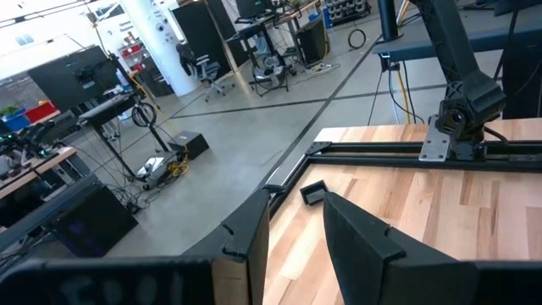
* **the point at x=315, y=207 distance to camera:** 0.62 m
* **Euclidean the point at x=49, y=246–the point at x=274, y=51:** 3.73 m
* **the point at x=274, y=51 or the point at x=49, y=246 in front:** The point at x=49, y=246
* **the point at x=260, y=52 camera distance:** 4.29 m
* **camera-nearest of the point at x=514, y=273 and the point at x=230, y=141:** The point at x=514, y=273
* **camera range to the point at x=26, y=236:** 2.49 m
